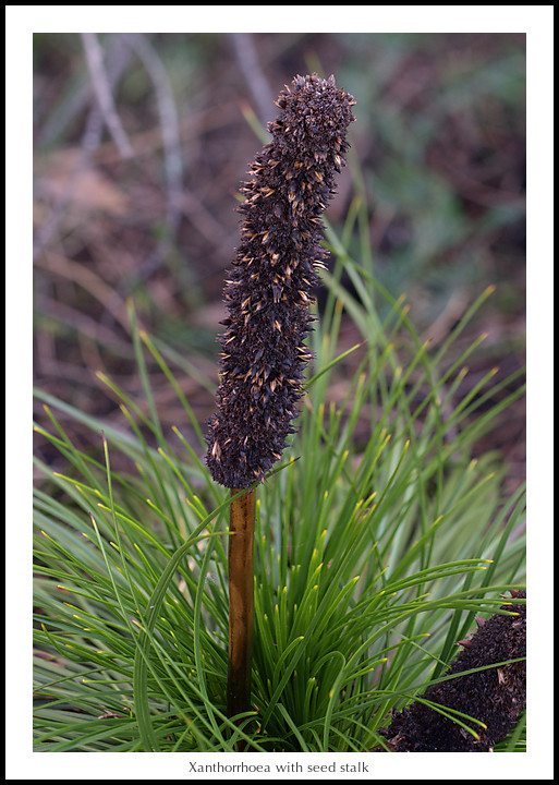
Between the seed pod @ <275, 280> and the brown stem @ <240, 602>, how far is it?

approx. 24.5 centimetres

Give the true size of the seed pod @ <275, 280> along its longest axis.

approx. 27.3 centimetres

Please check if the seed pod @ <275, 280>'s width goes beyond 7 centimetres.

no

How wide is the brown stem @ <240, 602>, for grasping purposes?

approx. 1.8 centimetres

